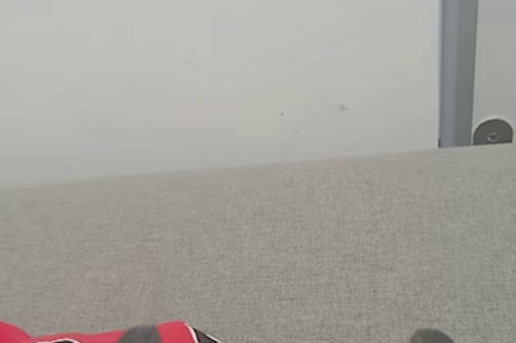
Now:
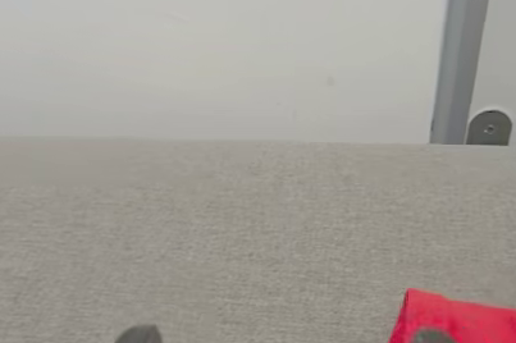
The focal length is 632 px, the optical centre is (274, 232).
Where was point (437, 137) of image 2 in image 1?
[444, 144]
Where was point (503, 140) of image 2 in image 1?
[506, 141]
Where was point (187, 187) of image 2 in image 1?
[233, 201]
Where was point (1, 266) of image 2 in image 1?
[89, 277]
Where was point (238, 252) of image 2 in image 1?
[284, 247]
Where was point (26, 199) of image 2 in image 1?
[99, 224]
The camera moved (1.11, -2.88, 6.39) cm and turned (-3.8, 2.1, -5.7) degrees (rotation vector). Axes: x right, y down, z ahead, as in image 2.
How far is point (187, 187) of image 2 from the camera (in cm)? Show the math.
Same point in image 1: (233, 201)
Lens distortion: small
With the camera's turn undone = (233, 201) rotated by (3.8, -2.1, 5.7) degrees = (215, 154)
Shift in y = 154 - 187 = -33 px
Pixels from centre = 154 - 232 = -78 px
Depth = (focal length * move down - pixels from centre * move ahead) / shift = (632 * (-2.88) - (-78) * 6.39) / (-33) = (-1820.16 - (-498.42)) / (-33) = -1321.74 / (-33) = 40.1 cm
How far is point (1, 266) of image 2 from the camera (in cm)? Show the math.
Same point in image 1: (89, 277)
Lens distortion: small
With the camera's turn undone = (89, 277) rotated by (3.8, -2.1, 5.7) degrees = (62, 215)
Shift in x = 62 - 1 = 61 px
Pixels from centre = 62 - 274 = -212 px
Depth = (focal length * move right - pixels from centre * move ahead) / shift = (632 * 1.11 - (-212) * 6.39) / 61 = (701.52 - (-1354.68)) / 61 = 2056.2 / 61 = 33.7 cm
